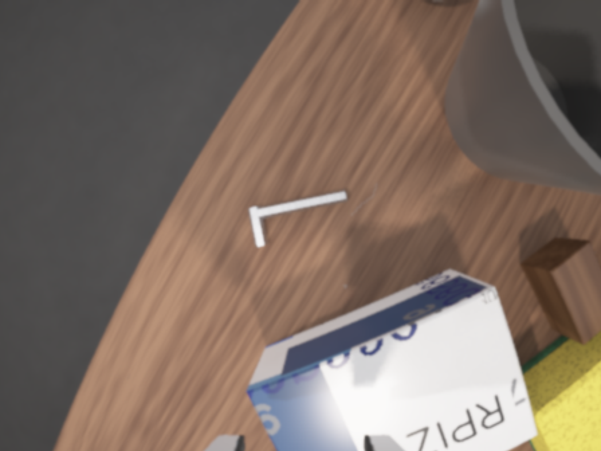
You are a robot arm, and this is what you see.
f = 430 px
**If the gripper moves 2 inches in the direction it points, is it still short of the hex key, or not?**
yes

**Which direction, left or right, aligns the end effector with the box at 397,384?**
right

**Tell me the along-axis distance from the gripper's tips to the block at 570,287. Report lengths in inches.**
1.4

